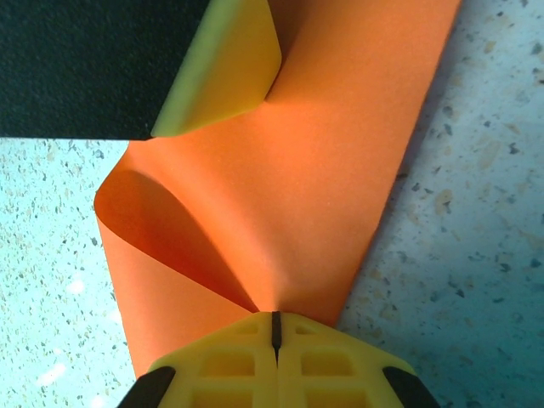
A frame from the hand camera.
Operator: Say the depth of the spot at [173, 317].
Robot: It's about 4.4 in away.
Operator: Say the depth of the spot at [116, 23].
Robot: It's about 1.9 in away.
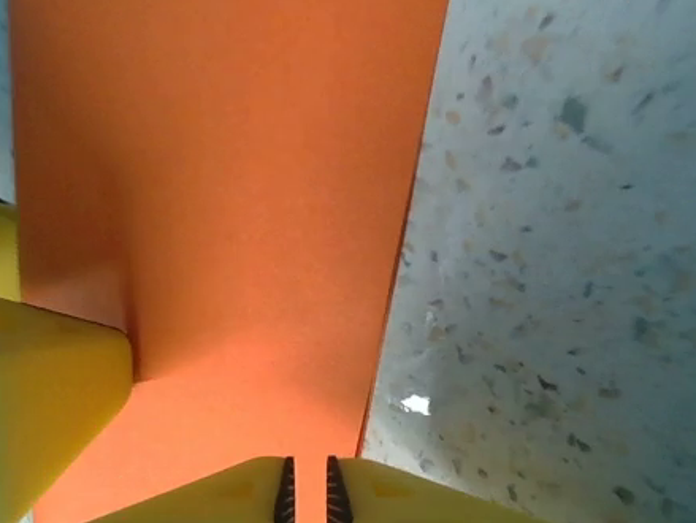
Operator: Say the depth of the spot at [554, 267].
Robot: It's about 3.2 in away.
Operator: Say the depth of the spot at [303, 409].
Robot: It's about 4.4 in away.
